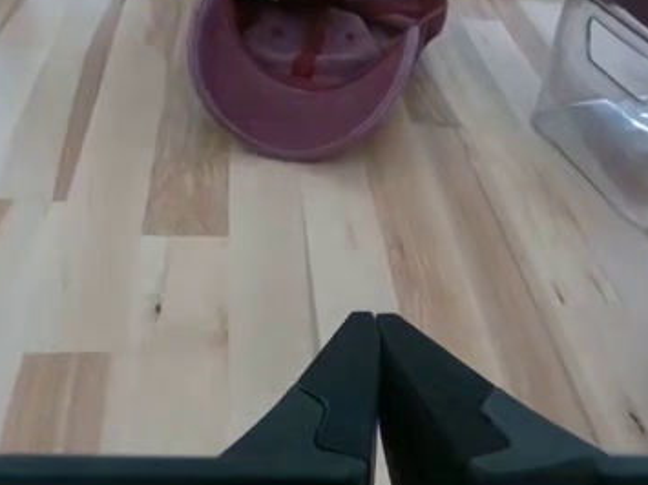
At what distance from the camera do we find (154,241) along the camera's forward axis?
0.316 m

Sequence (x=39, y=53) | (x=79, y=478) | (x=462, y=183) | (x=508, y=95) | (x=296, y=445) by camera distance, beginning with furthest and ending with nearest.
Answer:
1. (x=508, y=95)
2. (x=39, y=53)
3. (x=462, y=183)
4. (x=296, y=445)
5. (x=79, y=478)

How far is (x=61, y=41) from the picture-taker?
17.52 inches

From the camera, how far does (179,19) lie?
0.494m

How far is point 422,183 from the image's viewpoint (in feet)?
1.255

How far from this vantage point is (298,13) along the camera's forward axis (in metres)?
0.481

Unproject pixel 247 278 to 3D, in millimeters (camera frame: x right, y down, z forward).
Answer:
(-40, 18, 308)

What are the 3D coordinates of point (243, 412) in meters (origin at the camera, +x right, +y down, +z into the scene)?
(-0.035, 0.073, 0.255)

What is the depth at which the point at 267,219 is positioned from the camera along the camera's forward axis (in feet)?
1.117

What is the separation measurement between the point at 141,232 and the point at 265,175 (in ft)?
0.282

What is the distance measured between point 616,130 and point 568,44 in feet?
0.222

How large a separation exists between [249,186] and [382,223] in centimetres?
8.3

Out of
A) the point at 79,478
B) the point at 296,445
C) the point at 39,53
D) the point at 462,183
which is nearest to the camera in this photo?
the point at 79,478

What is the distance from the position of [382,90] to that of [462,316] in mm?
166

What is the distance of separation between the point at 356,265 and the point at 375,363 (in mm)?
241

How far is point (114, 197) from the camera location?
335 mm

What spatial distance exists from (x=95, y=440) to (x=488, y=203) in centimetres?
26.3

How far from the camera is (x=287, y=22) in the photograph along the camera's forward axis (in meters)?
0.475

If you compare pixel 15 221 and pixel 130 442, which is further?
pixel 15 221

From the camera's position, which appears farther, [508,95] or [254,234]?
[508,95]

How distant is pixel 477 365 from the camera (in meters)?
0.289

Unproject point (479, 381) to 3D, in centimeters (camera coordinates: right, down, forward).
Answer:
(2.0, 1.8, 7.7)

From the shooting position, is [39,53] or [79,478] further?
[39,53]
